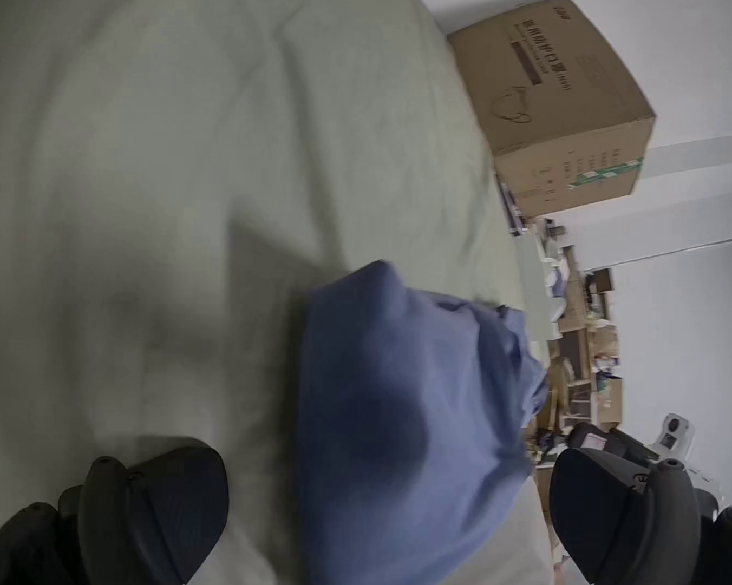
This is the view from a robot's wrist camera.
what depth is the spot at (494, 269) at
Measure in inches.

Approximately 17in.

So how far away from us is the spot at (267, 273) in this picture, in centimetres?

Approximately 12cm.

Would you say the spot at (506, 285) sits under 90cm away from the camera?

Yep.

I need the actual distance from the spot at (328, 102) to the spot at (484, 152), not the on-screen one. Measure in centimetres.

Approximately 61cm.

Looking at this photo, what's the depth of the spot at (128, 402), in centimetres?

Approximately 7cm.

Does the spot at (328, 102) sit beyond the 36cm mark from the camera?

Nope.

